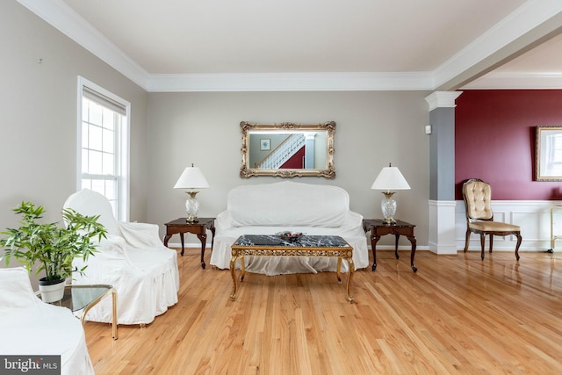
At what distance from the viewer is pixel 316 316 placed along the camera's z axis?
7.91ft

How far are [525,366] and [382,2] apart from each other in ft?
9.87

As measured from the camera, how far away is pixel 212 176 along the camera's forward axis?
4.74 metres

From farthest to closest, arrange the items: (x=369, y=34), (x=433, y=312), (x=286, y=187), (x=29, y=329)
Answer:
(x=286, y=187), (x=369, y=34), (x=433, y=312), (x=29, y=329)

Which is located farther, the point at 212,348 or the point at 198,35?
the point at 198,35

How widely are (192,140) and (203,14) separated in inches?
83.5

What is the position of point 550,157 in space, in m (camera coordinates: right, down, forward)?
(4.27, -0.47, 4.70)

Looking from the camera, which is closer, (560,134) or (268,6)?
(268,6)

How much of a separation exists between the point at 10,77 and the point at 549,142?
6819 mm

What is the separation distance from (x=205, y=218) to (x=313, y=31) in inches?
116

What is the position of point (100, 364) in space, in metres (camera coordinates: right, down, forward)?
(-1.08, 1.05, 1.77)

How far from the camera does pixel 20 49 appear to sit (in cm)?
240

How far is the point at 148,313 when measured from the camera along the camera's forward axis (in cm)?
224

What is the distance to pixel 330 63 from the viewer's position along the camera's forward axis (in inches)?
165

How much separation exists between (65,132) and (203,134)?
2.04 meters

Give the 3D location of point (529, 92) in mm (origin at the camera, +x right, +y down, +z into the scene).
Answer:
(3982, -1517, 4730)

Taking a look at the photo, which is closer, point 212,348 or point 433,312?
point 212,348

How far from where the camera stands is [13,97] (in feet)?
7.71

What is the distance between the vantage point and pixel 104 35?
3.41m

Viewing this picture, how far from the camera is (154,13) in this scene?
9.71 ft

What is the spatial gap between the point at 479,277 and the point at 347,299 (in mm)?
1842

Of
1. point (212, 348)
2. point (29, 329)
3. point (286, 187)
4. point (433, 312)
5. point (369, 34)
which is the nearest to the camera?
point (29, 329)

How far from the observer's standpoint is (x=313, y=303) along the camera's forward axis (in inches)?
106
